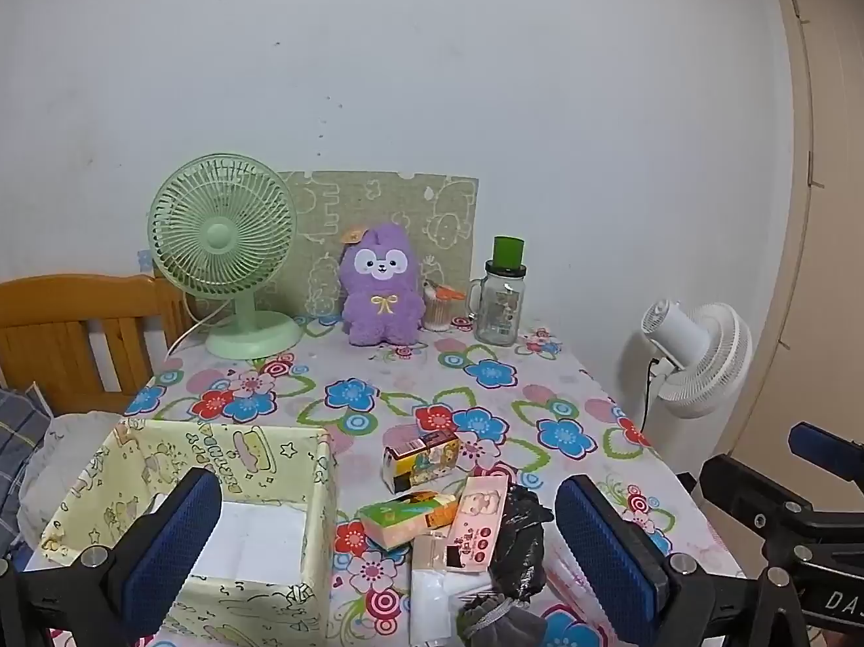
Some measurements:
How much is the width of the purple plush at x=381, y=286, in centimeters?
Something like 14.3 cm.
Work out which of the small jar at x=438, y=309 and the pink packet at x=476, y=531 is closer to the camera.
That's the pink packet.
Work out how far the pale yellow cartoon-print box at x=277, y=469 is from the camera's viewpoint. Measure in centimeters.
It's 32.7 cm away.
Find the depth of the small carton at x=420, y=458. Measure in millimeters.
Its depth is about 373 mm.
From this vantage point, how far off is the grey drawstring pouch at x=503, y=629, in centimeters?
That's 22.3 cm.
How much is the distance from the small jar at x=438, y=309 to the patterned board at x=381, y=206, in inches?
~8.7 in
